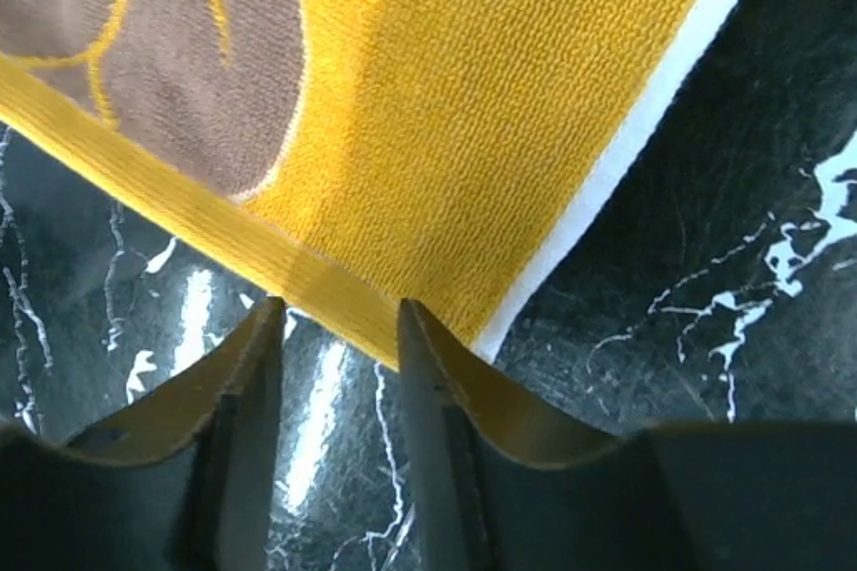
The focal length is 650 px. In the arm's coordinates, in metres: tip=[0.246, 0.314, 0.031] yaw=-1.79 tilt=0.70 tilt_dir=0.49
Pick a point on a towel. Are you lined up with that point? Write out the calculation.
Towel: at (371, 57)
Spot straight below the gripper: (353, 303)
Gap right in the image ~ 0.002 m
Gap up in the image ~ 0.057 m
Image right, in the arm's axes = (cos(yaw), sin(yaw)) = (cos(-1.79), sin(-1.79)) = (-0.217, -0.976)
Image up, in the arm's axes = (-sin(yaw), cos(yaw)) = (0.976, -0.217)
Move = gap right * image right + gap up * image up = 0.002 * (-0.217, -0.976) + 0.057 * (0.976, -0.217) = (0.055, -0.014) m
Goal = tip + move = (0.246, 0.314) + (0.055, -0.014) = (0.301, 0.300) m
Length of the move = sqrt(0.055**2 + (-0.014)**2) = 0.057 m
Lined up (within 0.02 m)? 0.057 >= 0.02, so no
